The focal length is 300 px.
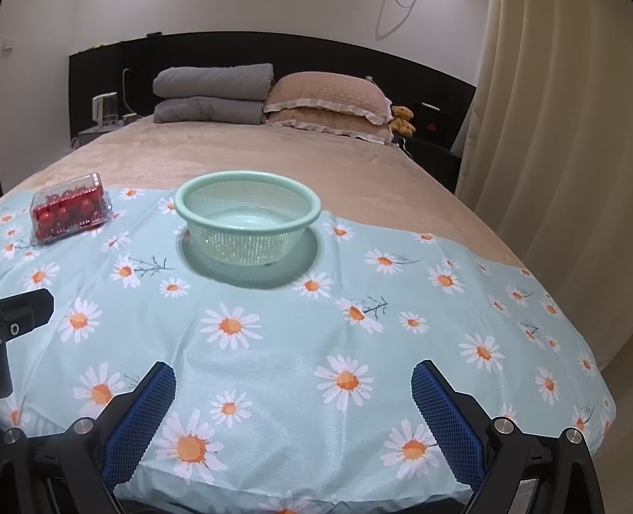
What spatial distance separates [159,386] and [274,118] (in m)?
1.593

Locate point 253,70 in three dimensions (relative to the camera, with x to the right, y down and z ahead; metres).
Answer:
(-0.307, -1.004, 1.319)

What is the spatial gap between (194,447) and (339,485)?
127 mm

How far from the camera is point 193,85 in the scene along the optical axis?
125.1 centimetres

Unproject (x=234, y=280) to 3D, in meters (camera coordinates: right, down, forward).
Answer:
(-0.106, 0.030, 0.371)

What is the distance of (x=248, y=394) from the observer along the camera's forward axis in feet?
0.796

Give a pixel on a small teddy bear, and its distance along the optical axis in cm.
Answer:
[403, 119], 172.8 cm

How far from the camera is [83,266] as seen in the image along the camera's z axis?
0.320m

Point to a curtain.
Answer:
(554, 131)

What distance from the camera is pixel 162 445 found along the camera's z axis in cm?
18.6

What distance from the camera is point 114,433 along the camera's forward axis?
0.173 feet

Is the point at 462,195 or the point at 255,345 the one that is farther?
the point at 462,195

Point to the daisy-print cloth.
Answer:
(291, 327)

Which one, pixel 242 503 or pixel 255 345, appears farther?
pixel 255 345

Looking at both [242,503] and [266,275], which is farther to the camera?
[266,275]

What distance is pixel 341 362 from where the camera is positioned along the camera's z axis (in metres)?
0.290

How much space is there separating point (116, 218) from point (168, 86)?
4.038 ft

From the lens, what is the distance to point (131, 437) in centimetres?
5.9

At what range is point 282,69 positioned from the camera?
1.593 m

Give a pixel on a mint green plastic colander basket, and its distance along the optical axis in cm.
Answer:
(248, 203), 51.2 cm

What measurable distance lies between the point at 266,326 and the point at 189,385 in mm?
107
